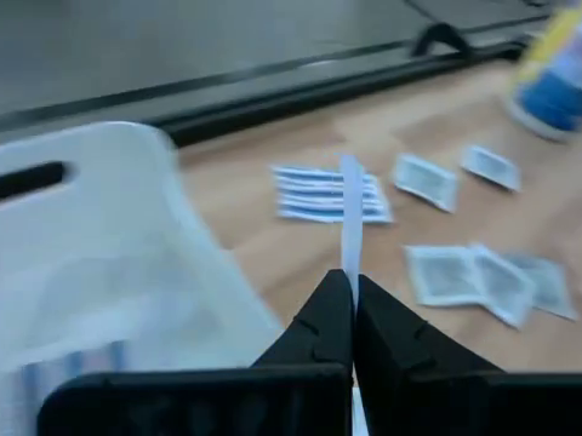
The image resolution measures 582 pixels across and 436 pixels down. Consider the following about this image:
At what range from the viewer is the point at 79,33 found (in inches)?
34.39

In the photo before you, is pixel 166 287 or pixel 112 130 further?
pixel 166 287

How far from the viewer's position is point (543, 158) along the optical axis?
1.391 feet

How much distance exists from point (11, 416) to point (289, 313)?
0.460 ft

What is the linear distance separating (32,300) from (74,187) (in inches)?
2.57

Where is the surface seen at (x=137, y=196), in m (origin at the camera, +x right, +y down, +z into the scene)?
(-0.082, -0.011, 0.218)

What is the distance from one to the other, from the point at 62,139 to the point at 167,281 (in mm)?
92

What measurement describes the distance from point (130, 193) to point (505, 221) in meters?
0.306

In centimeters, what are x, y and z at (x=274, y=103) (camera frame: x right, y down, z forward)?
(-1.4, -10.0, 34.7)

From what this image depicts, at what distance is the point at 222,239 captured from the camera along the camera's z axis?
10.46 inches

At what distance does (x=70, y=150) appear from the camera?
0.615 ft

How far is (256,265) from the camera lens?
25.8 cm

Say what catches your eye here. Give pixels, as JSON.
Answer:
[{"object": "striped strip", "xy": [349, 262]}]

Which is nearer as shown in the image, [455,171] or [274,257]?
[274,257]

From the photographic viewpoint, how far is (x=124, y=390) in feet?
0.119

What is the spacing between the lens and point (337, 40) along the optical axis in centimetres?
119.5

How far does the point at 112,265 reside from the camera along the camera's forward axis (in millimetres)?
229

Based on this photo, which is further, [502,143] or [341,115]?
[502,143]
